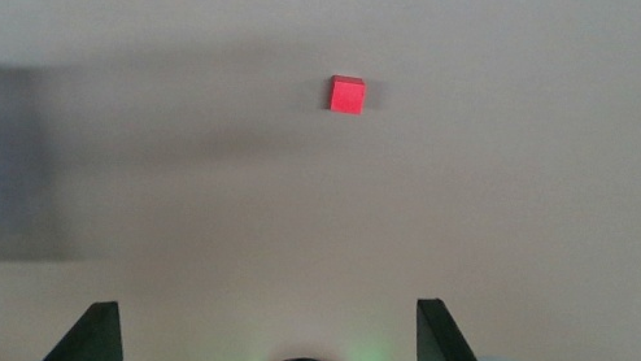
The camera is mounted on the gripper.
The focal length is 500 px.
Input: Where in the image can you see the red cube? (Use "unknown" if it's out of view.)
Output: 347,94
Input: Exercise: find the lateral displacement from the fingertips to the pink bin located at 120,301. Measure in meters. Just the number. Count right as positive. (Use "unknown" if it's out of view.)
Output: unknown
